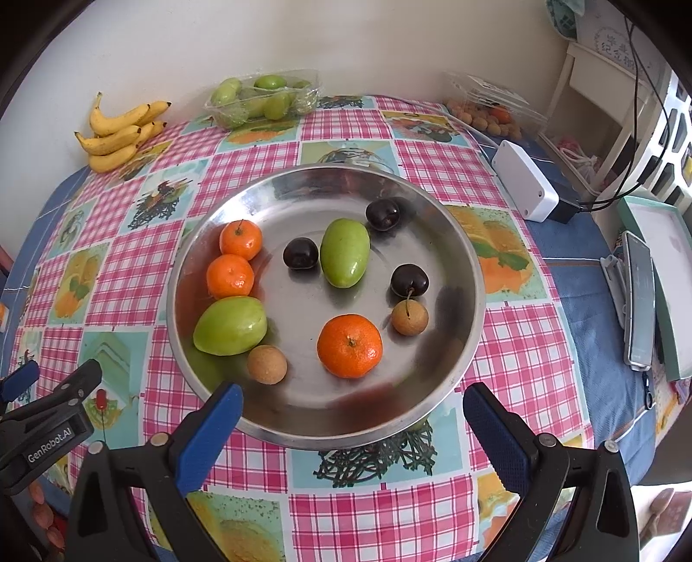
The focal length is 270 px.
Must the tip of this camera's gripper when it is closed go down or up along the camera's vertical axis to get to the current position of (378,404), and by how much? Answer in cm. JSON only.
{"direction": "down", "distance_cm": 2.6}

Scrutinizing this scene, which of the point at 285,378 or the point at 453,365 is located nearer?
the point at 453,365

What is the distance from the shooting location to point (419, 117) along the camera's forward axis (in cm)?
35.2

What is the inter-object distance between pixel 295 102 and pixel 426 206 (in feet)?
0.92

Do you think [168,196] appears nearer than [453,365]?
No

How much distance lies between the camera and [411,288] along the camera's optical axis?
0.612 feet

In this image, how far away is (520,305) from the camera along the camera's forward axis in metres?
0.20

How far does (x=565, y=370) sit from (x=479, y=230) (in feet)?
0.52

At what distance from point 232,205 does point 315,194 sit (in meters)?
0.08

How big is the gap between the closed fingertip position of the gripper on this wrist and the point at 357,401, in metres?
0.04

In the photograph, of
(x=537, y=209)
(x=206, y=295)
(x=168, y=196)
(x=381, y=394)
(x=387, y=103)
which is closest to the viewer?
(x=381, y=394)

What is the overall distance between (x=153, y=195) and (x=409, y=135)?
36.0 centimetres

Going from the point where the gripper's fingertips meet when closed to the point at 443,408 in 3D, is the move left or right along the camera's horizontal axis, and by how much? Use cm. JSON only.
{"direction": "right", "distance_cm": 6.2}

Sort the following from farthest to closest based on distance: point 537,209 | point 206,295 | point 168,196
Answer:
point 168,196 → point 537,209 → point 206,295

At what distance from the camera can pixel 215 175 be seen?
0.885ft

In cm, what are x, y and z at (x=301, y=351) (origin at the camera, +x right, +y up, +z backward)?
(-3.4, -3.3, -18.2)

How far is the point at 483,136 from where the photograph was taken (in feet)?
0.99

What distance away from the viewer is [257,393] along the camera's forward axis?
0.531 ft

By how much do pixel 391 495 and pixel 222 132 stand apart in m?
0.50

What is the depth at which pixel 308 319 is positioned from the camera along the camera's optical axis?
19.3 centimetres

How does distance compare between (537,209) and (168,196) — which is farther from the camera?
(168,196)

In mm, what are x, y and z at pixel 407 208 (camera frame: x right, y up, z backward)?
(50, 86, -223)

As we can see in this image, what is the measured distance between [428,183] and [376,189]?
80 millimetres

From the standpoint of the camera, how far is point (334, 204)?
0.786 ft

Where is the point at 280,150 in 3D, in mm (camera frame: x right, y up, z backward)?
(-90, 197, -289)

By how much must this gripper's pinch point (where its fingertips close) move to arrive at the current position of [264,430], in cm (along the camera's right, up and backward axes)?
(-4.8, -3.2, 0.1)

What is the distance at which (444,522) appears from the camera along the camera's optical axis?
12.5cm
